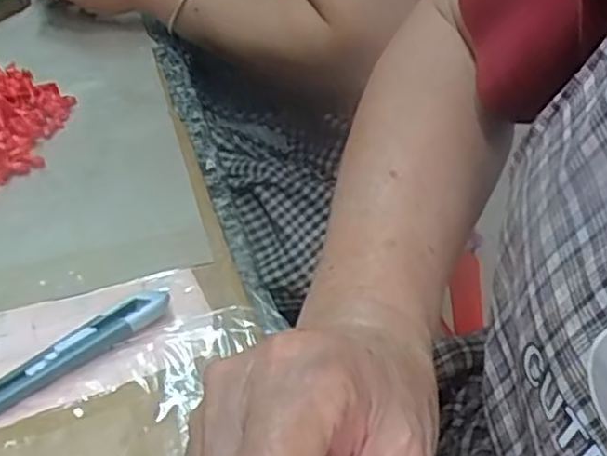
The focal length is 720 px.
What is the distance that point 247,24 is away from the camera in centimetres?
56.3

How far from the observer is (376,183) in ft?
1.01

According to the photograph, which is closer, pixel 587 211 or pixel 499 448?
pixel 587 211

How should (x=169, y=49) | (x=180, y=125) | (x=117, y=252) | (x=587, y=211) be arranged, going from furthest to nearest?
1. (x=169, y=49)
2. (x=180, y=125)
3. (x=117, y=252)
4. (x=587, y=211)

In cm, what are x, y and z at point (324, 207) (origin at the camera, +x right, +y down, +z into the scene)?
(2.0, -2.0, 68.6)

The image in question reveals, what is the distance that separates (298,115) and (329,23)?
0.16m

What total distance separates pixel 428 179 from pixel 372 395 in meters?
0.13

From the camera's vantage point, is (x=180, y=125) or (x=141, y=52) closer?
(x=180, y=125)

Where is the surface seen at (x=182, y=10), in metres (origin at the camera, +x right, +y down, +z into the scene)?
(-0.099, -0.178, 0.592)

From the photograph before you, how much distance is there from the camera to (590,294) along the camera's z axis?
0.21 m

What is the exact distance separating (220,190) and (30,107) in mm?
182

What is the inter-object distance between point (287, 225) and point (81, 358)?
13.68 inches

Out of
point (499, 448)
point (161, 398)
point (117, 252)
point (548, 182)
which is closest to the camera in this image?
point (548, 182)

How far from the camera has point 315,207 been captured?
0.68m

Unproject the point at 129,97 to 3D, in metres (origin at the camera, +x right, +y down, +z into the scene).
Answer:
(-0.135, -0.101, 0.558)

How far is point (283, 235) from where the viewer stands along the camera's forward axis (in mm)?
669

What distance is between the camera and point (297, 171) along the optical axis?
2.315 ft

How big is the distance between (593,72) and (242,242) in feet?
0.76

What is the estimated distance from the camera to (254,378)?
0.19 metres

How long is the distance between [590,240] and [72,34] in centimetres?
56.3

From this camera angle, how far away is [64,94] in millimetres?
557

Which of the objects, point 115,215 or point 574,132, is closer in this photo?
point 574,132

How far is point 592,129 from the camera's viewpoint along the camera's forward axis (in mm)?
221
